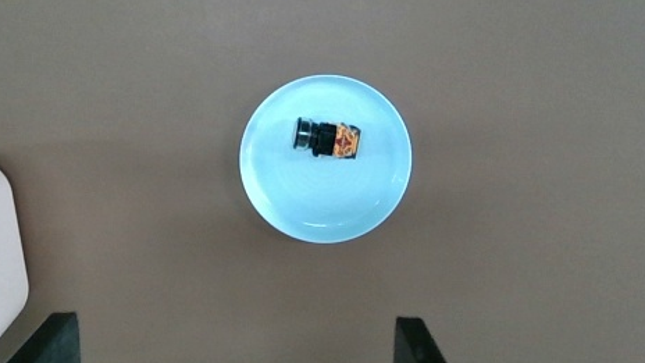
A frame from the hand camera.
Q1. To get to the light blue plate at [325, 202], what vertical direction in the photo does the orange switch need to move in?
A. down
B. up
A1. A

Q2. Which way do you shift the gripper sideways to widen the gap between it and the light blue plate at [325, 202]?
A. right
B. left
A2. B

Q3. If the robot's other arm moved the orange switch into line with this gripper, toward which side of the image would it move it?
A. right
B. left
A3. B

